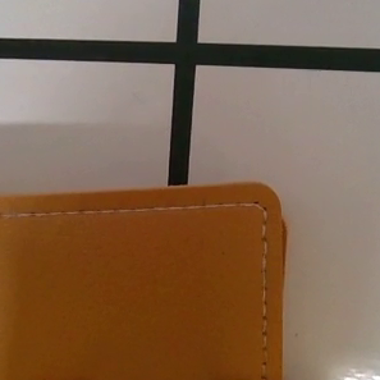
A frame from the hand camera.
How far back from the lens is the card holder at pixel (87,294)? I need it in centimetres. 9 cm
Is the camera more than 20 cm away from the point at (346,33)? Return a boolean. false
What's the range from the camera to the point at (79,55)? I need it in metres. 0.10 m
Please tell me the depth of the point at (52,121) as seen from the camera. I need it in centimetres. 10 cm
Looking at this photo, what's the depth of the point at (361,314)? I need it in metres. 0.10 m
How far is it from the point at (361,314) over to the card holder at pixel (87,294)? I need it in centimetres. 5 cm
